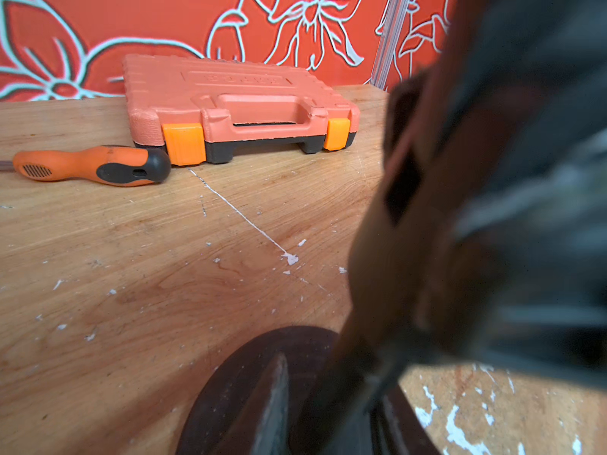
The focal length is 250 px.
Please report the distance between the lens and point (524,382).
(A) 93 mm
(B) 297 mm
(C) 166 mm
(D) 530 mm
C

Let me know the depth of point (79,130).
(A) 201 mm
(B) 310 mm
B

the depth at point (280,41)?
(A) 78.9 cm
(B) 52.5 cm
B

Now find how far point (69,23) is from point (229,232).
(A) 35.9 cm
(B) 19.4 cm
A

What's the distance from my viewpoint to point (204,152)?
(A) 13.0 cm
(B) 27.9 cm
B

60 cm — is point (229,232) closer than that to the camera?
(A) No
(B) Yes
B

